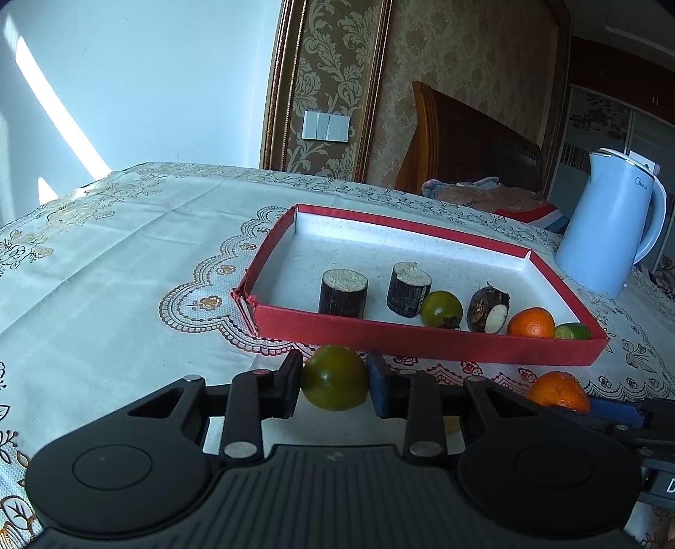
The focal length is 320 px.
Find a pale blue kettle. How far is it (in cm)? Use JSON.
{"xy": [603, 243], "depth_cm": 36.2}
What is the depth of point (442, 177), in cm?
123.9
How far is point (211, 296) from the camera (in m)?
0.241
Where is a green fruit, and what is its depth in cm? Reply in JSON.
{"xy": [333, 382], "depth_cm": 13.0}
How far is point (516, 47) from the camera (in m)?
1.381
